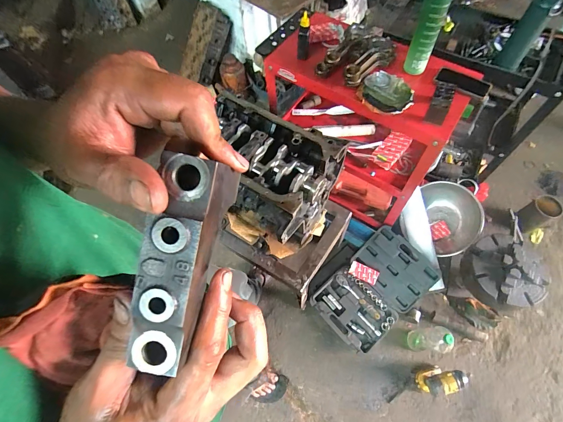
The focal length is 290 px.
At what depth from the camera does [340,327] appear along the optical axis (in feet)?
4.002

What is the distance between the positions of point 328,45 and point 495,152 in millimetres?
846

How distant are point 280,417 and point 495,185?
1569mm

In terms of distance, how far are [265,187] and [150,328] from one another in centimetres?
72.0

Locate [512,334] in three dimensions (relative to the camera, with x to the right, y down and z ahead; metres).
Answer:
(1.028, 0.552, 1.196)

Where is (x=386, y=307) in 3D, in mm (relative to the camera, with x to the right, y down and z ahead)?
(467, 431, 1241)

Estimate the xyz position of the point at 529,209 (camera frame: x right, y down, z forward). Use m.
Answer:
(1.186, -0.007, 1.310)

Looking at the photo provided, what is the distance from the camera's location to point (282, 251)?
1115mm

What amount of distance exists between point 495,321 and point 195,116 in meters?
1.516

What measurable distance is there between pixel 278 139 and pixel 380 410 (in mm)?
1130

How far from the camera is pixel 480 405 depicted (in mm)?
1083

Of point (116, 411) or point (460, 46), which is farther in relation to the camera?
point (460, 46)

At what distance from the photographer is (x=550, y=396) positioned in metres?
1.071

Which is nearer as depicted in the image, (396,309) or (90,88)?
(90,88)

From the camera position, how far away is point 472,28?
3.705ft

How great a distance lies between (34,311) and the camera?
0.150 metres

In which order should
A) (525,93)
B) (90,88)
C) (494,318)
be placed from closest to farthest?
(90,88) < (525,93) < (494,318)

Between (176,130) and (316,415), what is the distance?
1.286m

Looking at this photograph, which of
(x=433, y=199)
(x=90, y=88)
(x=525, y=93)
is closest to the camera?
(x=90, y=88)

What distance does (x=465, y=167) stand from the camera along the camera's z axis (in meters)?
1.560

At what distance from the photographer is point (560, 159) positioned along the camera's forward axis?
163.8 centimetres

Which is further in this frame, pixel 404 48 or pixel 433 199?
pixel 433 199

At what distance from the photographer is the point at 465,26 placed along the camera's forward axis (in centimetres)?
114.2
